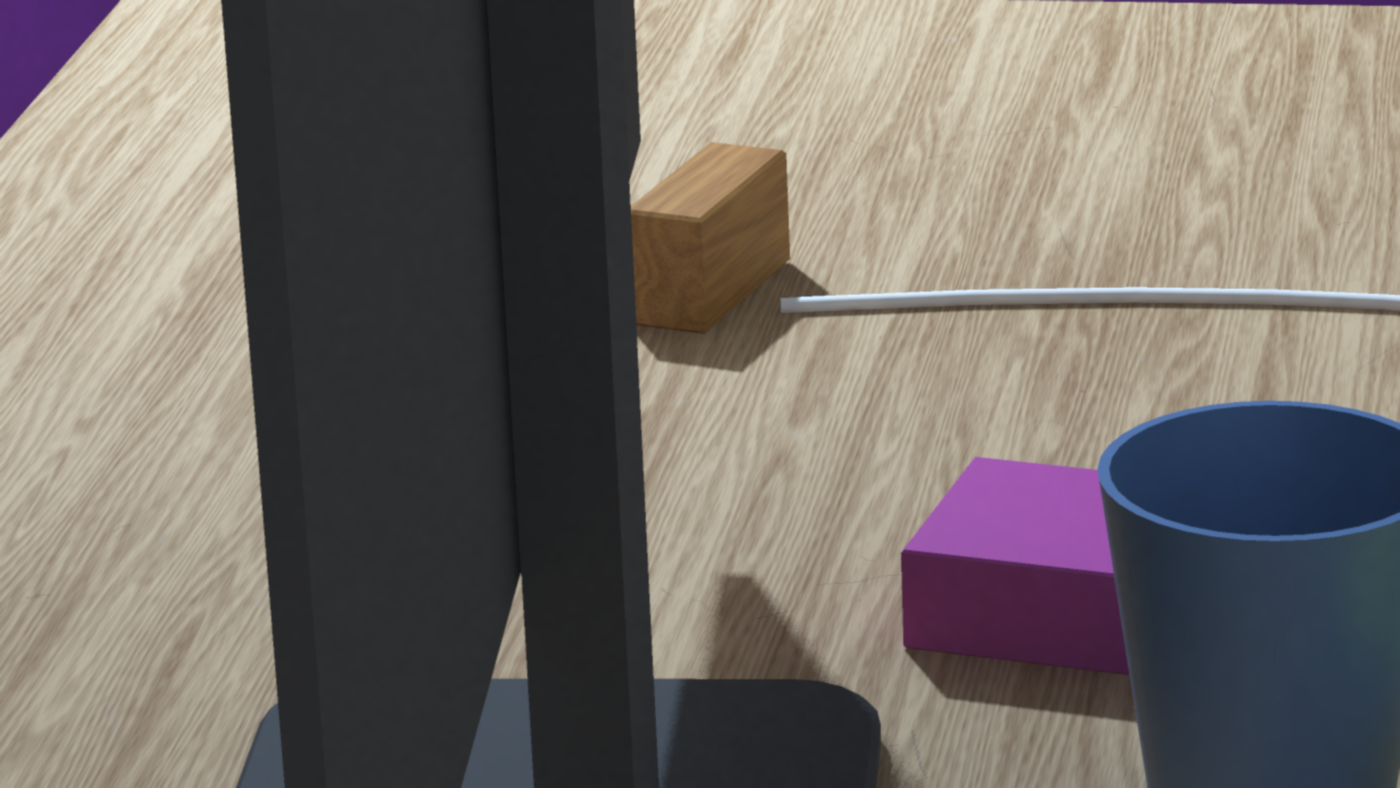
Find the depth of the point at x=878, y=127. (Unit: feet) Use a full sentence.

The estimated depth of the point at x=878, y=127 from the camera is 6.0 feet.

I'd like the distance from the camera to the block seen at x=709, y=236. (Unit: feet) Use a full sentence.

The estimated depth of the block seen at x=709, y=236 from the camera is 5.4 feet.

Distance of the block seen at x=709, y=236 relative to the point at x=54, y=508? (Unit: feet) Use a full sentence.

The estimated distance from the block seen at x=709, y=236 to the point at x=54, y=508 is 0.8 feet.

I'd like to know the distance between the point at x=452, y=731 and the point at x=1245, y=760. (Unit: feet) Reply in plain English.

Straight-line distance, the point at x=452, y=731 to the point at x=1245, y=760: 0.8 feet.

